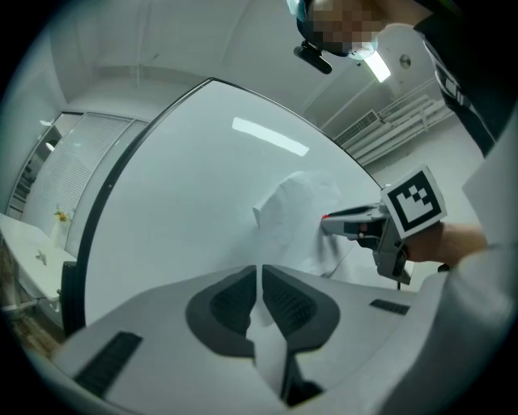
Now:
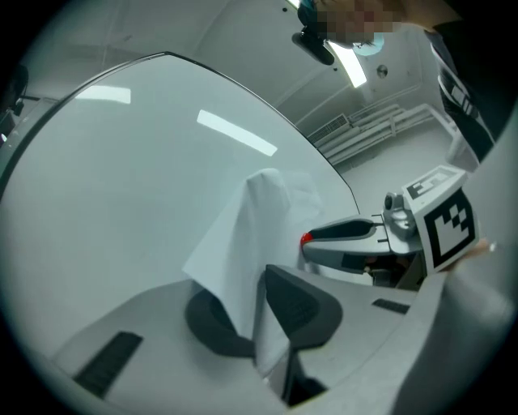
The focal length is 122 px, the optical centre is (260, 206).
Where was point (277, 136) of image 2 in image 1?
[306, 144]
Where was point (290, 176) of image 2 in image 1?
[316, 174]
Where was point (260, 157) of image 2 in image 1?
[294, 162]
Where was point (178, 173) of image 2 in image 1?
[251, 172]
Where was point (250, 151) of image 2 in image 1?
[288, 159]
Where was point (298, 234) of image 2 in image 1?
[320, 214]
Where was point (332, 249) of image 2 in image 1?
[341, 219]
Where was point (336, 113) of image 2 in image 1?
[366, 109]
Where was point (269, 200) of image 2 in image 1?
[301, 189]
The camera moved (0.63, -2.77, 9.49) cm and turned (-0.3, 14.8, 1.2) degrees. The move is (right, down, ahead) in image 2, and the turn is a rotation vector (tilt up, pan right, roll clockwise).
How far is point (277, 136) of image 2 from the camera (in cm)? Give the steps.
Same point in image 1: (306, 144)
Lens distortion: too large to triangulate
Depth by eye ≈ 26.0 cm
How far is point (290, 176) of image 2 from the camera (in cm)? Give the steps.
Same point in image 1: (316, 174)
Lens distortion: small
Without the rotation = (316, 174) rotated by (0.3, -14.8, -1.2) degrees = (281, 175)
Parallax in x = 281 - 290 = -9 px, too small to triangulate
Depth by eye ≈ 21.6 cm
